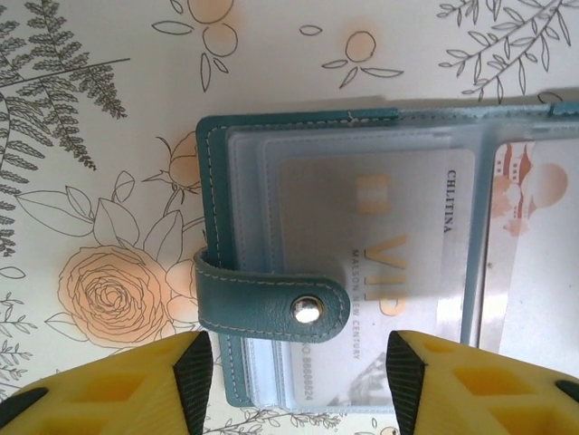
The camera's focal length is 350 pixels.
Question: Tell me the distance between the camera and the spot at (389,282). Measure in cm. Roughly is fine. Number only.
Answer: 11

Question: Point to any credit cards, then give the depth in cm.
Answer: (371,236), 10 cm

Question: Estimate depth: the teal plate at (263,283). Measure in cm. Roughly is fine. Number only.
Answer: can't see any teal plate

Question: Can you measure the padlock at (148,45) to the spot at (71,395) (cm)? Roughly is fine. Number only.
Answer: not found

Question: card holder visible? Write 1 for yes and 0 for no.
Answer: 1

